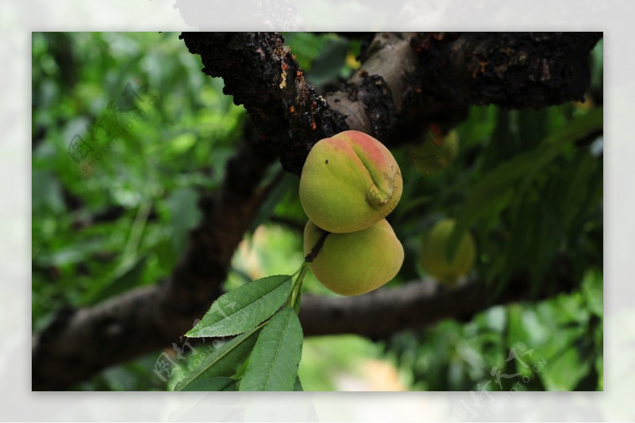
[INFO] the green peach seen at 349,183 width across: 6.0 cm.
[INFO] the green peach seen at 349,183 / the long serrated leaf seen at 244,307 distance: 9.7 cm.
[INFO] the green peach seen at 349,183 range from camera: 56.5 cm.
